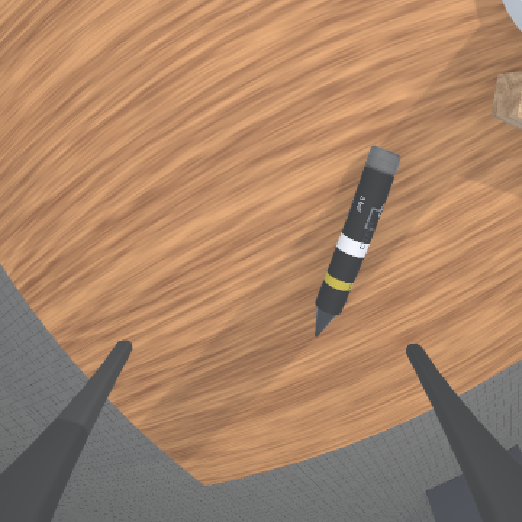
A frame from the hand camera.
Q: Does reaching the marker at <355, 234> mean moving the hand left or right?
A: right
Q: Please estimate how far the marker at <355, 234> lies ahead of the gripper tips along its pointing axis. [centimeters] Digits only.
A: 7.1
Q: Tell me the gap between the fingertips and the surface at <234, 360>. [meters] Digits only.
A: 0.117
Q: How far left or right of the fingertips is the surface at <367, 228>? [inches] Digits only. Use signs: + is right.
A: 2.0
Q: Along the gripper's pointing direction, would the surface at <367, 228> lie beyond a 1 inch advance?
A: Yes.
